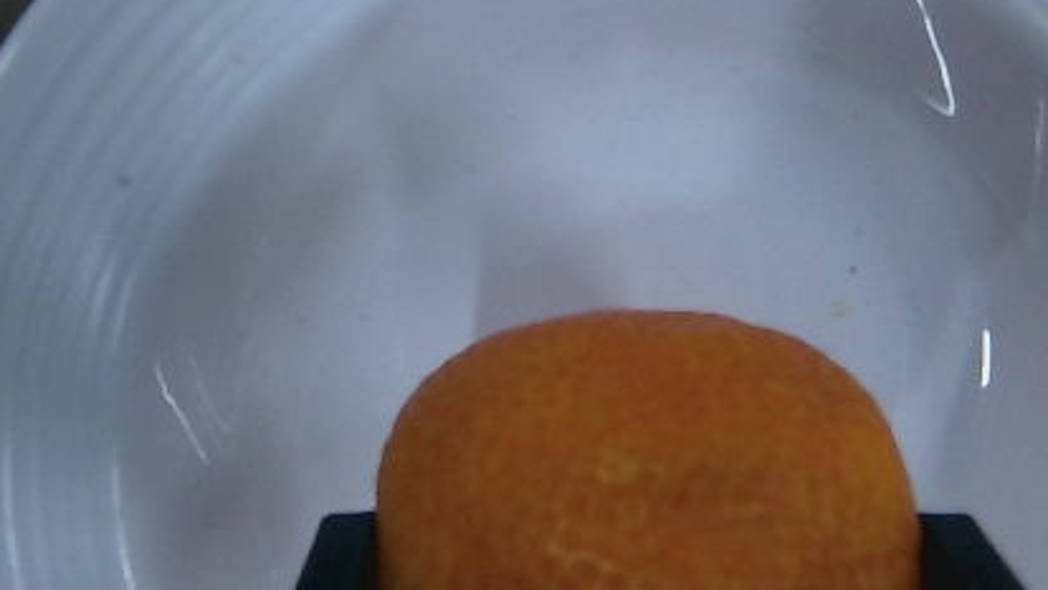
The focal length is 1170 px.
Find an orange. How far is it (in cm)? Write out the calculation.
Position in the image: (651, 522)
Opposite edges: (380, 531), (915, 531)
Size in pixels = 915 - 380 = 535 px
Physical size ≈ 6.3 cm
Depth = focal length × physical size / size in pixels = 1170 × 6.3 / 535 = 13.8 cm
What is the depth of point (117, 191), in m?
0.154
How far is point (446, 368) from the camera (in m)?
0.156
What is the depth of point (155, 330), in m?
0.163
